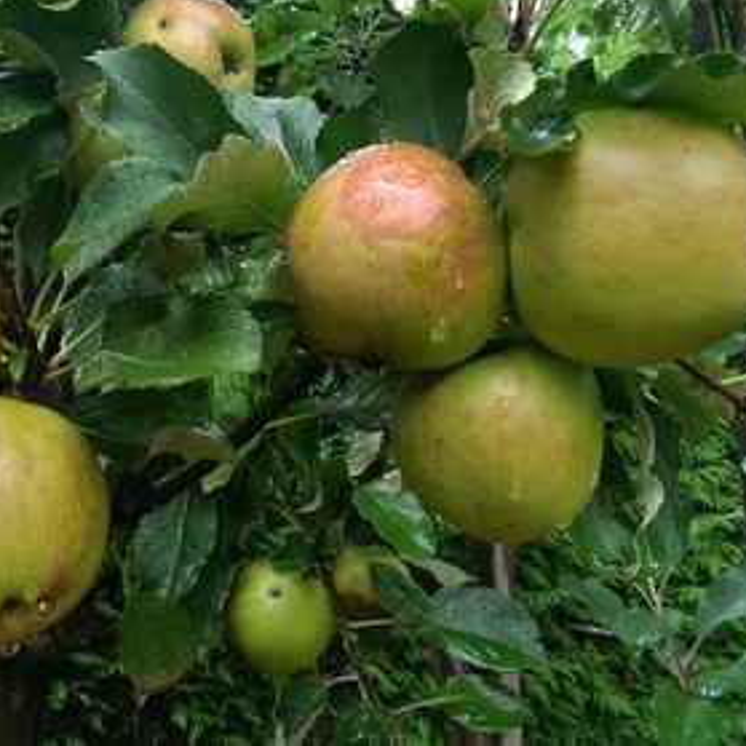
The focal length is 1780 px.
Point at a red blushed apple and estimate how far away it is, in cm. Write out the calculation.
Pixel: (397, 260)
Opposite edges: (335, 167), (461, 359)
Apparent span = √((461 − 335)² + (359 − 167)²) = 230 px
Real span ≈ 6.9 cm
Distance from the camera = focal length × real span ÷ apparent span = 1780 × 6.9 ÷ 230 = 53.4 cm
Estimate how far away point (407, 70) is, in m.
0.594
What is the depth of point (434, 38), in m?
0.596
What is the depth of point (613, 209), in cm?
51.8
